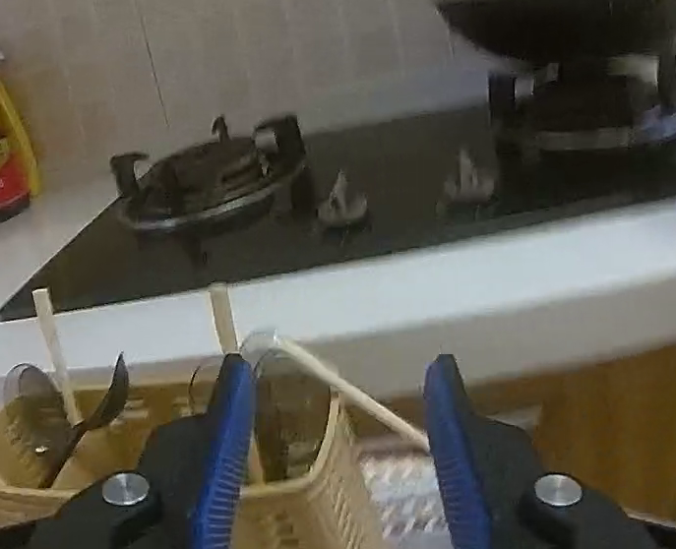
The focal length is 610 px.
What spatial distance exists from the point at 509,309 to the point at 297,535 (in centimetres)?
18.0

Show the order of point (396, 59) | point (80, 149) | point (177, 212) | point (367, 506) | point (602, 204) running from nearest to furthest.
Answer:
point (367, 506), point (602, 204), point (177, 212), point (396, 59), point (80, 149)

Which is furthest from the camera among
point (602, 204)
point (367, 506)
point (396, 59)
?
point (396, 59)

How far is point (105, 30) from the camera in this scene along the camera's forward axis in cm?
84.2

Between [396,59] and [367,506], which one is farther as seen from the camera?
[396,59]

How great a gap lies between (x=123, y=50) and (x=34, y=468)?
74.9 cm

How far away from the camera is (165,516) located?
0.079 meters

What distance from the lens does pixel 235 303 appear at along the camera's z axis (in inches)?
16.13

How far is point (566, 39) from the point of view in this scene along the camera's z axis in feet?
1.585

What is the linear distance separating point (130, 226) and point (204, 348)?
29.2 cm

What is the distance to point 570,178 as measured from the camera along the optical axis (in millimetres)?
466

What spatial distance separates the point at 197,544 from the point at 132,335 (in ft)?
1.145

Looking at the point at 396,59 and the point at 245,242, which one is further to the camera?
the point at 396,59

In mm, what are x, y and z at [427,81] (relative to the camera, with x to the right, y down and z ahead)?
(132, -283, 852)

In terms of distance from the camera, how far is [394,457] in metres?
0.387

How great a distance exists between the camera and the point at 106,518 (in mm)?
74

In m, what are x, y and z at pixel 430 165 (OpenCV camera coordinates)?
(0.088, -0.103, 0.567)

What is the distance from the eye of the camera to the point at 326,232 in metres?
0.479

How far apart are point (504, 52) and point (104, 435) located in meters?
0.497

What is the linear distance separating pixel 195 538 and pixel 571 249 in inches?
13.47

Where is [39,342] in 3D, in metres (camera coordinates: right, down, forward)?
(-0.227, 0.055, 0.421)

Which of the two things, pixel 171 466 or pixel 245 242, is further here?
pixel 245 242

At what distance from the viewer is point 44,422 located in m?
0.284
